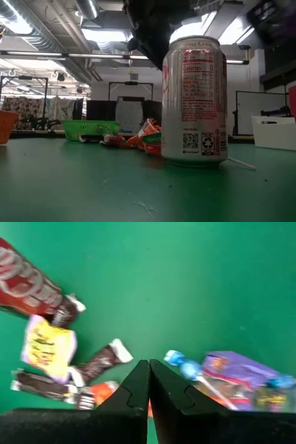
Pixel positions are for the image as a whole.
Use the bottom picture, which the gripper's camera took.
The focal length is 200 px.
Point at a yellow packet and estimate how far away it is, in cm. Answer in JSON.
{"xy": [48, 346], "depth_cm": 23.7}
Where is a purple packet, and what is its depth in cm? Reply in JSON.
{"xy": [238, 372], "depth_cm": 21.1}
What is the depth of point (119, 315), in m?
0.27
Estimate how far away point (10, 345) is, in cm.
28.5
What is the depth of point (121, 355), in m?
0.24
